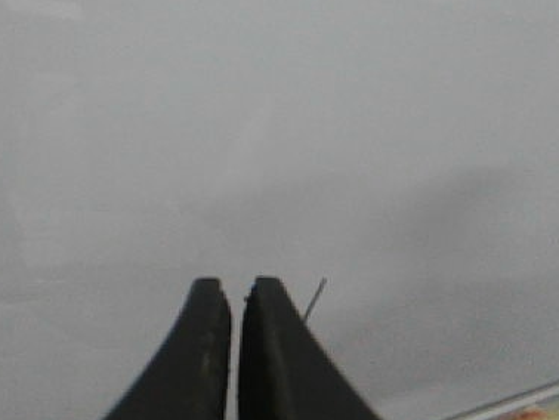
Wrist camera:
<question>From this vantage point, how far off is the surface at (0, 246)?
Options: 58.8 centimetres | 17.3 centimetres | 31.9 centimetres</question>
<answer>31.9 centimetres</answer>
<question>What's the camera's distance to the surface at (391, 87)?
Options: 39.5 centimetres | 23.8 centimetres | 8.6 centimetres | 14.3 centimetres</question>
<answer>39.5 centimetres</answer>
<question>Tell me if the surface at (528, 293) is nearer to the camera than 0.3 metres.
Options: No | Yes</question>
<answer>No</answer>
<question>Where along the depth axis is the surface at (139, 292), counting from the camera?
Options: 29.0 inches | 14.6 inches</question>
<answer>14.6 inches</answer>
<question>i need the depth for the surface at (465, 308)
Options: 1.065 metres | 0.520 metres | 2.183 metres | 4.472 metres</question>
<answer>0.520 metres</answer>
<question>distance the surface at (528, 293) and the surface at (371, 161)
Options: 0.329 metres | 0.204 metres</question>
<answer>0.204 metres</answer>
